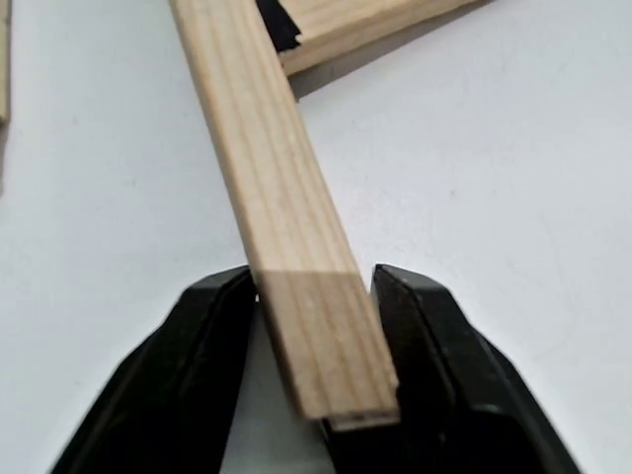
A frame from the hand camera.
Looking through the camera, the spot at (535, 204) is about 11 centimetres away.
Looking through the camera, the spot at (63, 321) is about 10 centimetres away.
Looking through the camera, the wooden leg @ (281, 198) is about 8 centimetres away.
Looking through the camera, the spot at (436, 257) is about 10 centimetres away.
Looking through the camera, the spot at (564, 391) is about 9 centimetres away.
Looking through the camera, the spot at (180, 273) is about 10 centimetres away.
